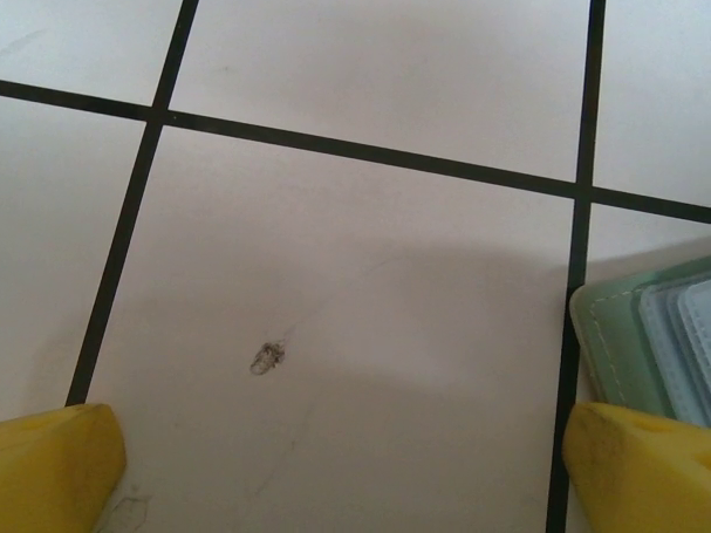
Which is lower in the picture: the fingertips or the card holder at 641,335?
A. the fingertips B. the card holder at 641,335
A. the fingertips
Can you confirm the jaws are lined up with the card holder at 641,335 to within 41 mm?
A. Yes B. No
B. No
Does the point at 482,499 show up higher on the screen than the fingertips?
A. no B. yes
A. no
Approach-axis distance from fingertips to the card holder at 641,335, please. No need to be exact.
12 mm.
